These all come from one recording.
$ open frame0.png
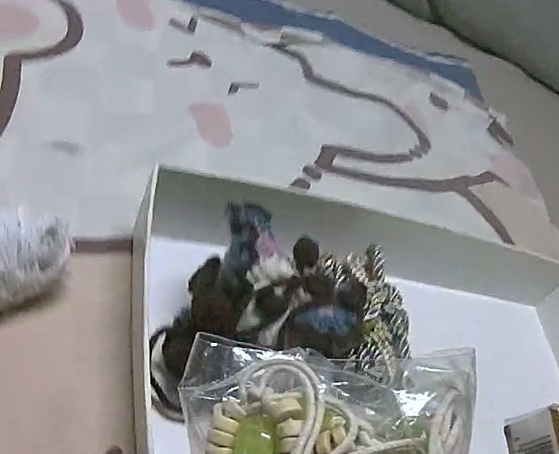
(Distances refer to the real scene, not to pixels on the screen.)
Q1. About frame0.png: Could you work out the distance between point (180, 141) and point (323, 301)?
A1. roughly 7 inches

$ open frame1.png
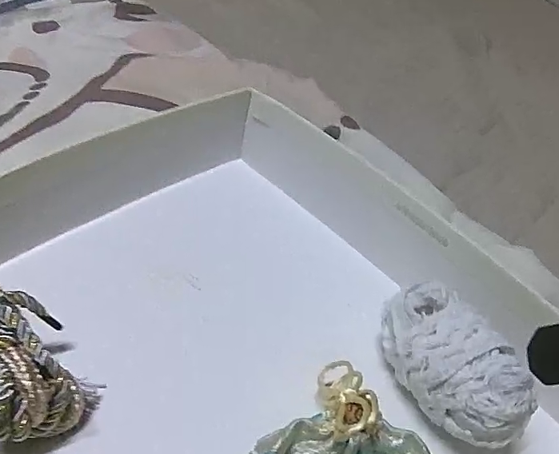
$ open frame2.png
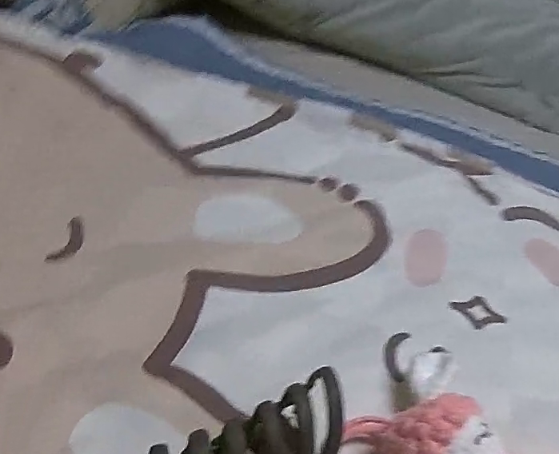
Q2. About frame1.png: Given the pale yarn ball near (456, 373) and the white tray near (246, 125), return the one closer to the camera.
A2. the pale yarn ball

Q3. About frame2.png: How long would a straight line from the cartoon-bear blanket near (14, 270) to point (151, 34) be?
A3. roughly 10 inches

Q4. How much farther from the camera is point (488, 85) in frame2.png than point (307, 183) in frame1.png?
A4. 10 inches

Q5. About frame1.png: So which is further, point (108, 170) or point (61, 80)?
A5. point (61, 80)

